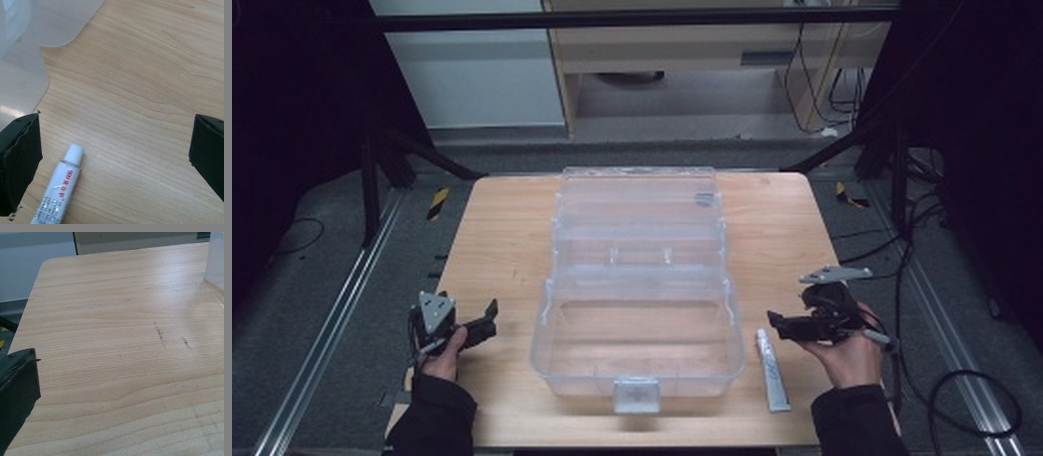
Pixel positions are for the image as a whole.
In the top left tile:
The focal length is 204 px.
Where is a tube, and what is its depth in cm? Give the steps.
Location: (59, 191)
Edges: (49, 182), (71, 192)
Span in pixels = sqrt((71 - 49)^2 + (192 - 182)^2) = 24 px
True span ≈ 1.9 cm
Distance from the camera = focal length * true span / span in pixels = 204 * 1.9 / 24 = 16.1 cm
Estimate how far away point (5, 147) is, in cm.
6.7
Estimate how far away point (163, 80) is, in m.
0.226
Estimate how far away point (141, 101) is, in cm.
21.5
